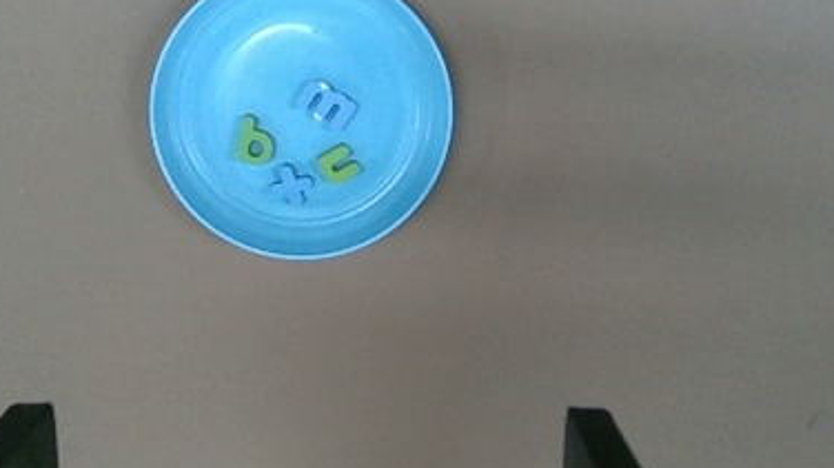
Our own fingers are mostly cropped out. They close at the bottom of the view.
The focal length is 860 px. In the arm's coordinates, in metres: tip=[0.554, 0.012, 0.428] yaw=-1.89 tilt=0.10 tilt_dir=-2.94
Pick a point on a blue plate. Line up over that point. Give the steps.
Blue plate: at (300, 94)
Spot straight below the gripper: (318, 114)
Offset right in the image ≈ -0.011 m
Offset up in the image ≈ 0.014 m
Image right, in the arm's axes = (cos(yaw), sin(yaw)) = (cos(-1.89), sin(-1.89)) = (-0.314, -0.949)
Image up, in the arm's axes = (-sin(yaw), cos(yaw)) = (0.949, -0.314)
Move = offset right × image right + offset up × image up = -0.011 × (-0.314, -0.949) + 0.014 × (0.949, -0.314) = (0.017, 0.006) m
Goal = tip + move = (0.554, 0.012) + (0.017, 0.006) = (0.571, 0.018) m
Distance to move = √(0.017² + 0.006²) = 0.018 m
Lined up already (within 0.02 m)? 0.018 < 0.02, so yes
